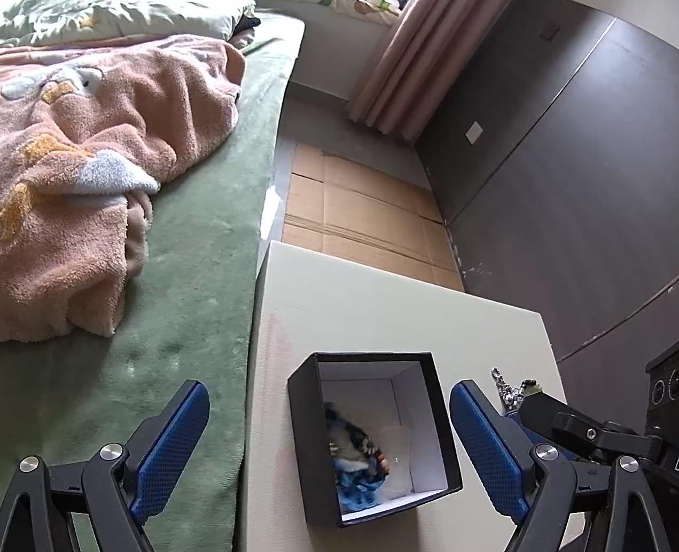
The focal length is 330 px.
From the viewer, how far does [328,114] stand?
5.155ft

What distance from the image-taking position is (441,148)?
148.7 cm

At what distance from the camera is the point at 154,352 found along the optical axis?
0.694 ft

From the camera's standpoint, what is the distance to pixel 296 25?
1.017m

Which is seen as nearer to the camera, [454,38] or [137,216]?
[137,216]

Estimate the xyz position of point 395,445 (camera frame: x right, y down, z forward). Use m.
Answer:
(0.048, 0.140, 0.246)

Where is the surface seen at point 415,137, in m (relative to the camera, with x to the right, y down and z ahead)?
(0.421, -0.762, 1.657)

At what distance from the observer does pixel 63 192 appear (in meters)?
0.169

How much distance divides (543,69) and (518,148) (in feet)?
1.202

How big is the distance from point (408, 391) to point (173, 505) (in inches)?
7.97

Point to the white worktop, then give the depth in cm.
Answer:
(379, 305), 33.6 cm

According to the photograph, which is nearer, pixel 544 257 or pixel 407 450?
pixel 407 450

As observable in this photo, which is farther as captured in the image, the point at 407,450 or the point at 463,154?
the point at 463,154

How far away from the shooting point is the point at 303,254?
33.3cm

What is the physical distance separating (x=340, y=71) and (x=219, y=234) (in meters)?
1.507

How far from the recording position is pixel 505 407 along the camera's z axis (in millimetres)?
324

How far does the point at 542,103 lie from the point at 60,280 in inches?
52.04

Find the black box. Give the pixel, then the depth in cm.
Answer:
(307, 455), 19.6 cm

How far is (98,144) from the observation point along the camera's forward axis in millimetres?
210
